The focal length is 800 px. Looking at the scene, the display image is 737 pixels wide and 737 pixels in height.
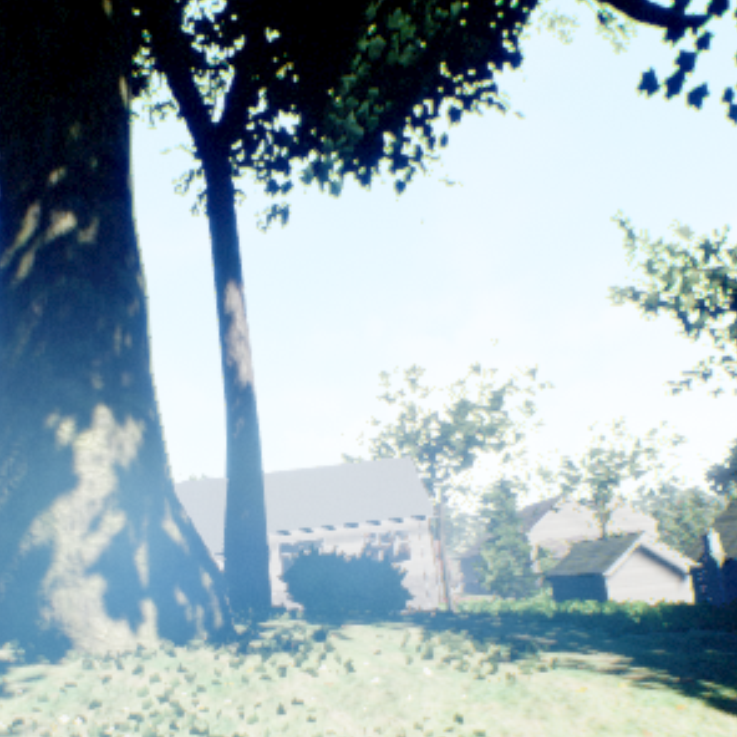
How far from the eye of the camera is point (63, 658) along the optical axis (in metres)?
7.64

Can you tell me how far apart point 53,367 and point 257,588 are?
6.37 m

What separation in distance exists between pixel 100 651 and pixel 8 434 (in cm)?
271

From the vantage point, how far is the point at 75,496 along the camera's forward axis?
826 cm

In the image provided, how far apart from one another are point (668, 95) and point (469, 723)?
1118 centimetres

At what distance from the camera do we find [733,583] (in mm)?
57996

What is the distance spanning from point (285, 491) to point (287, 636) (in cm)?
4199

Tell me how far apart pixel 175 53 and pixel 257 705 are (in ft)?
46.0

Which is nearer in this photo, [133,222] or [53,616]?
[53,616]

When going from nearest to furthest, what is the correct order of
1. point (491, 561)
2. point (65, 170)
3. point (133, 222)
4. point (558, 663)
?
1. point (558, 663)
2. point (65, 170)
3. point (133, 222)
4. point (491, 561)

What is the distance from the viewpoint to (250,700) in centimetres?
655

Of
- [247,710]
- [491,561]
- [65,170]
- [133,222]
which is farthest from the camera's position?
[491,561]

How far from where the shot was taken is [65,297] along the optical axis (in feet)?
29.3

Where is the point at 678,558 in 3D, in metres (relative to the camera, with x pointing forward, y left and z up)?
(53.67, -19.31, -12.56)

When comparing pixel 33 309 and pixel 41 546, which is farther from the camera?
pixel 33 309

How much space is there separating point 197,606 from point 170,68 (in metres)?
11.7

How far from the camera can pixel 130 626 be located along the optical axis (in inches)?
319

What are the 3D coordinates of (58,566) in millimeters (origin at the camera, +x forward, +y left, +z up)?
(7992, 3355, -2128)

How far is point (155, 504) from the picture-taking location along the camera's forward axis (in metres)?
9.04

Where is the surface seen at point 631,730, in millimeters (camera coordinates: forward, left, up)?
(6516, -2100, -2962)

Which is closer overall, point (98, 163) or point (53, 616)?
point (53, 616)

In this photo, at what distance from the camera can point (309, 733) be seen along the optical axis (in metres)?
6.00

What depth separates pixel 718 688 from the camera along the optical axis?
8013mm
